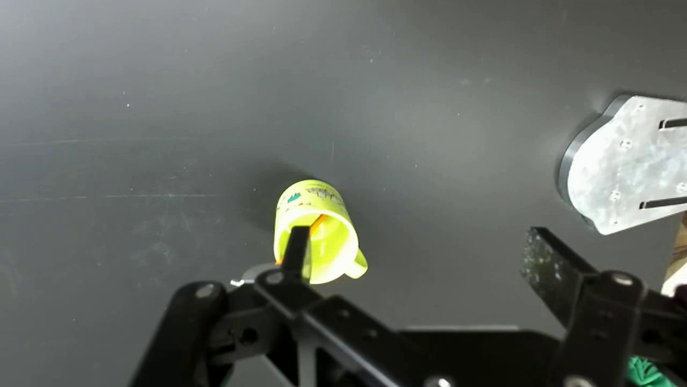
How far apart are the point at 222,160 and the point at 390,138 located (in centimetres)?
20.0

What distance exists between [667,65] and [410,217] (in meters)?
0.37

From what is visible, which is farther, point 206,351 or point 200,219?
point 200,219

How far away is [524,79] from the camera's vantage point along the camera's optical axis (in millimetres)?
474

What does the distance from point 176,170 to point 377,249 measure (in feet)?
0.88

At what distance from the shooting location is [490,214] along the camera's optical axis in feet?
1.76

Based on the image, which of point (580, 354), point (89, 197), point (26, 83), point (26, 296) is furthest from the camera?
point (26, 296)

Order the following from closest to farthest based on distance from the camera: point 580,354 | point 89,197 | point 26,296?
point 580,354 < point 89,197 < point 26,296

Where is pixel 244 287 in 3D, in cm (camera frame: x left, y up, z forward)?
(3.1, -2.8, 11.9)

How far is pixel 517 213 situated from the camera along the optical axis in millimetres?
543

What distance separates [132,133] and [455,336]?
43.7 cm

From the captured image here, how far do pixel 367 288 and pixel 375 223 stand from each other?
101 mm

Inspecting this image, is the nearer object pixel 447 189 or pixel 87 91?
pixel 87 91

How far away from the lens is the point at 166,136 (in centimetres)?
43.7

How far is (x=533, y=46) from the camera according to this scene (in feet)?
1.51

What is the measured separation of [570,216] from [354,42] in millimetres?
387

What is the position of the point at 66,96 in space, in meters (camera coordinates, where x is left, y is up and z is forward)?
(0.290, 0.103, 0.409)

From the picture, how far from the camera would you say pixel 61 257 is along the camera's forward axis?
47.2 centimetres

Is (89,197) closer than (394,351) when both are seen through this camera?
No

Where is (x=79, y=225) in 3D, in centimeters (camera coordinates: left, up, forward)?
(31.2, -3.5, 46.2)

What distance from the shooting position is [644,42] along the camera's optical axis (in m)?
0.48

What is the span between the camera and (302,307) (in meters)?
0.10

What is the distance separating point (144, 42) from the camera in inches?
15.73
